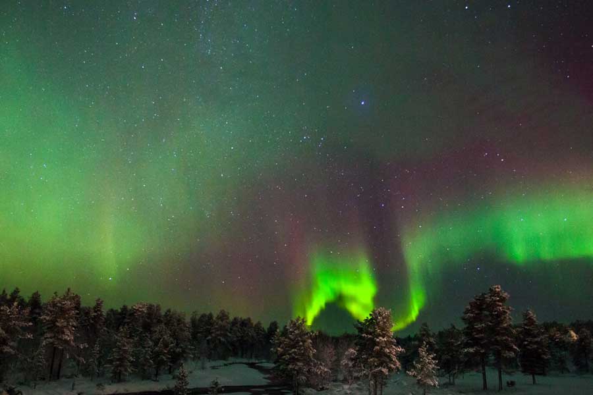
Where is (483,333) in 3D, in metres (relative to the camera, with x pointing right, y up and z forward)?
(27.18, -19.73, 56.66)

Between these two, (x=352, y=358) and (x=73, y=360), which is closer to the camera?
(x=352, y=358)

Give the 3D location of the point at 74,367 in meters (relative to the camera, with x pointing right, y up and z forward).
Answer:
(-43.65, -33.40, 76.94)

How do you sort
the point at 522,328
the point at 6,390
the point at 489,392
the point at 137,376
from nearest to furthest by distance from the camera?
the point at 6,390 < the point at 489,392 < the point at 522,328 < the point at 137,376

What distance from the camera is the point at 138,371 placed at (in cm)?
7906

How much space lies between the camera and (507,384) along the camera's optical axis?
59.7m

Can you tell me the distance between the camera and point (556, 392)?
164ft

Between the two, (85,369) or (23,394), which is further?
(85,369)

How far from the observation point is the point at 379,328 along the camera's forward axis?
1781 inches

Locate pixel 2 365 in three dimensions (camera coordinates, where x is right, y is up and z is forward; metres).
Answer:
(-40.82, -23.27, 54.22)

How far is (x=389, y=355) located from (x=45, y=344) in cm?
5347

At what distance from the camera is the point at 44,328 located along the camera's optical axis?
210 ft

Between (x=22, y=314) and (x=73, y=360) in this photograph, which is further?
(x=73, y=360)

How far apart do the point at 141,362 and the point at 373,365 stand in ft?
175

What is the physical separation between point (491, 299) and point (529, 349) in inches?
649

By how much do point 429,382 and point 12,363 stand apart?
196 feet

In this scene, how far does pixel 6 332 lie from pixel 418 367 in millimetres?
57292

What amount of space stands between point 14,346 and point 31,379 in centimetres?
711

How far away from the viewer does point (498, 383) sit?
218ft

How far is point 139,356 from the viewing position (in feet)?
258

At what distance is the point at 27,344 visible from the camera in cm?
7038

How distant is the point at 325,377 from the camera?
78.5 meters

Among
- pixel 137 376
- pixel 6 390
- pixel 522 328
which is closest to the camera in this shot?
pixel 6 390
